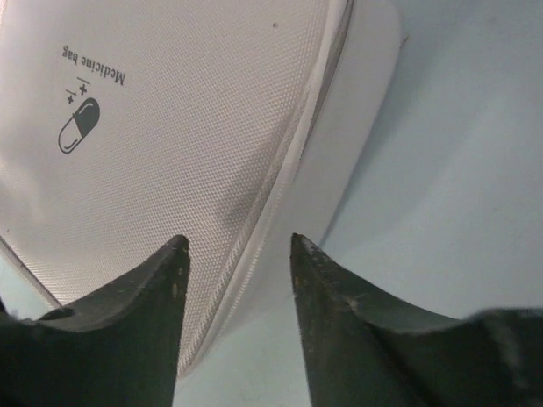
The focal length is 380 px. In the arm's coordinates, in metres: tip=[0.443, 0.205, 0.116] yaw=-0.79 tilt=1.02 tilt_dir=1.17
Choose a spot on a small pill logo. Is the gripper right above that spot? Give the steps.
Small pill logo: pixel (81, 124)
Going straight down, the gripper lands at: (254, 239)
Offset right in the image ≈ -0.111 m
Offset up in the image ≈ 0.060 m
Image right, in the arm's axes = (cos(yaw), sin(yaw)) = (cos(-0.79), sin(-0.79)) = (0.704, -0.710)
Image up, in the arm's axes = (-sin(yaw), cos(yaw)) = (0.710, 0.704)
Move = offset right × image right + offset up × image up = -0.111 × (0.704, -0.710) + 0.060 × (0.710, 0.704) = (-0.036, 0.121) m
New position = tip + move = (0.443, 0.205) + (-0.036, 0.121) = (0.407, 0.326) m
Distance to move = √((-0.036)² + 0.121²) = 0.126 m
Lined up (within 0.02 m)? 0.126 ≥ 0.02, so no
